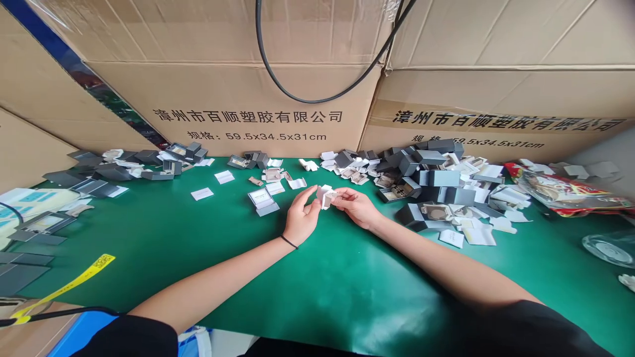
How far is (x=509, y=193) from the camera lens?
35.1cm

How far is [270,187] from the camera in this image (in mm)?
436

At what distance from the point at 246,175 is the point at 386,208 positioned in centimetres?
41.1

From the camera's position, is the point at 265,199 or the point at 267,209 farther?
the point at 265,199

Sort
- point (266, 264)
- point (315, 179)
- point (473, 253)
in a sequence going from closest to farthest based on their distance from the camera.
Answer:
point (266, 264) → point (473, 253) → point (315, 179)

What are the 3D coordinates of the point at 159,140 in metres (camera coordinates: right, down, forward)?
(-0.533, -0.176, 0.536)

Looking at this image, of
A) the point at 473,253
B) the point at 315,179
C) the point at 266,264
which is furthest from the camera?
the point at 315,179

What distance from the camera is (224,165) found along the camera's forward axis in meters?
0.510

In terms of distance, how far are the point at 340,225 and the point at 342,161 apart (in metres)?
0.245

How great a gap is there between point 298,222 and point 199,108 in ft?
1.365

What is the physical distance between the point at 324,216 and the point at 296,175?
21.7 centimetres

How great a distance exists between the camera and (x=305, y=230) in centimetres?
29.1

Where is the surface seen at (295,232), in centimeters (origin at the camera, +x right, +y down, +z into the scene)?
(-3.8, 12.7, 28.5)

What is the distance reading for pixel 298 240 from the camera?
0.940ft

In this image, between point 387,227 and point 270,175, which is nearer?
point 387,227

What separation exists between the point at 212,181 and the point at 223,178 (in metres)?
0.030

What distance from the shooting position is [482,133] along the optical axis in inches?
15.81

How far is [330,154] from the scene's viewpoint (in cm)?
49.1

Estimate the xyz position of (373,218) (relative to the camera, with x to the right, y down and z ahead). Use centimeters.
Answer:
(10.7, 9.9, 30.1)

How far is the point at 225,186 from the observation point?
1.445ft

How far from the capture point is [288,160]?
1.726 ft

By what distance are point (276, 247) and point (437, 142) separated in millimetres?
481

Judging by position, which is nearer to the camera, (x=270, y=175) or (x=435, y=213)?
(x=435, y=213)
